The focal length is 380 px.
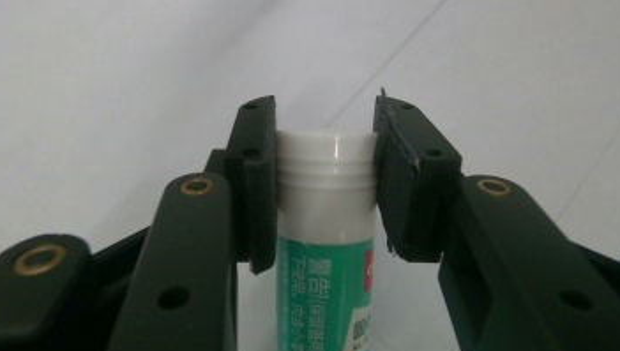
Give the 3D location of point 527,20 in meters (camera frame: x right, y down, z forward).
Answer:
(0.095, -0.068, 0.168)

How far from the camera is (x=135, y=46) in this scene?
0.166m

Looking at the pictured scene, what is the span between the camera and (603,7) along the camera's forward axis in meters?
0.169

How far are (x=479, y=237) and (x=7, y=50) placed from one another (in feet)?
0.671

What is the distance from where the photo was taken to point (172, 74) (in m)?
0.162

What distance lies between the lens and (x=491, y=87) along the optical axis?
0.523ft

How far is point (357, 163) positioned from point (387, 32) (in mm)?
98

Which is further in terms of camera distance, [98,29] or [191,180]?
[98,29]

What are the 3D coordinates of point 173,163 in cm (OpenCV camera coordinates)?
(-5.5, -0.5, 15.2)

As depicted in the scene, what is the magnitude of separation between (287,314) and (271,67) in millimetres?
105

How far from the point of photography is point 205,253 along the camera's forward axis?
0.061 m

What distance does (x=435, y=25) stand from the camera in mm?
167

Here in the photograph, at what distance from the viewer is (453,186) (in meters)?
0.081

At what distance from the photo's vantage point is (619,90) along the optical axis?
0.521 feet

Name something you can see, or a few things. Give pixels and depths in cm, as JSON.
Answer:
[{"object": "glue stick", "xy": [325, 246], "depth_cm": 9.3}]

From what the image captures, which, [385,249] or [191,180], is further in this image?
[385,249]

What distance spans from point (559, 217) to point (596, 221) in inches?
0.52
